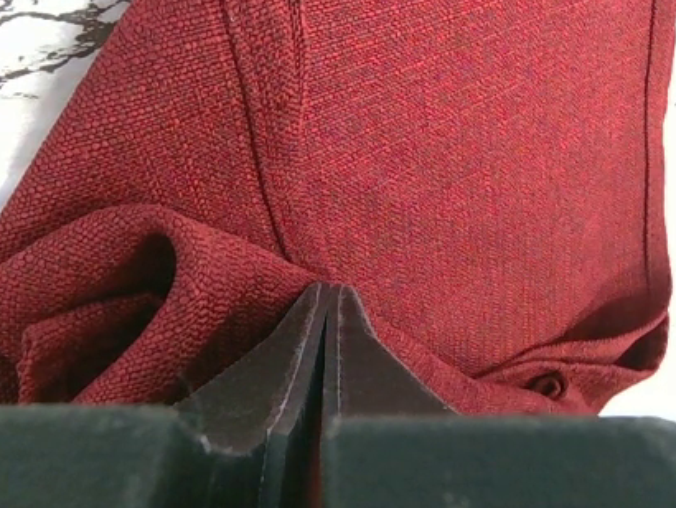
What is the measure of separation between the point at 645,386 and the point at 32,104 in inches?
11.93

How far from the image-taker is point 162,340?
0.373 ft

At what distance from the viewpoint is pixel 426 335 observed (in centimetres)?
18.8

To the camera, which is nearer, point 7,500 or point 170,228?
point 7,500

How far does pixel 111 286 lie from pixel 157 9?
49mm

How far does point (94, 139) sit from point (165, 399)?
0.05 metres

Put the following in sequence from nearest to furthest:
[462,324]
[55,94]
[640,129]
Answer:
[55,94] → [462,324] → [640,129]

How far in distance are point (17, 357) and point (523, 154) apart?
5.63 inches

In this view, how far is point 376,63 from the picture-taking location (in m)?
0.14

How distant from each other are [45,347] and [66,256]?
1.6 cm

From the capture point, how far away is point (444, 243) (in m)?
0.18

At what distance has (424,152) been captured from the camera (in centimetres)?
16.4

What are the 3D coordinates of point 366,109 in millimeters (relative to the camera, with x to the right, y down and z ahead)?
(7, -33, 148)

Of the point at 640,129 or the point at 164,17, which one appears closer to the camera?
the point at 164,17

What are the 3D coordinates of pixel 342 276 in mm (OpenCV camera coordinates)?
(1, 5, 160)

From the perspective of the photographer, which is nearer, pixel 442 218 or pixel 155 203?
pixel 155 203

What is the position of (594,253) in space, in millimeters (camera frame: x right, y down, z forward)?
(94, 0, 233)

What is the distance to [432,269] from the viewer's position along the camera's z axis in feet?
0.59

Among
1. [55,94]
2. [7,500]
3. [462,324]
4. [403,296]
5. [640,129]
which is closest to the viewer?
[7,500]

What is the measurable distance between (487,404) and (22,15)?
0.518 feet

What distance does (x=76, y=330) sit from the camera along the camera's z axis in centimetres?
11.4

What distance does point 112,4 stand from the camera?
0.356 ft

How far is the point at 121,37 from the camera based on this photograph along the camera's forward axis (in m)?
0.11
